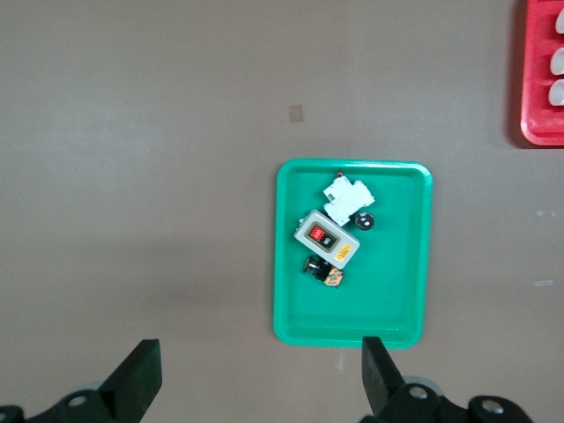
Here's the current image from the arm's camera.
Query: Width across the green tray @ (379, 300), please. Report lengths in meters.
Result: 0.263 meters.
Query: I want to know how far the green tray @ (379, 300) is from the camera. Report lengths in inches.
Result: 24.5 inches.
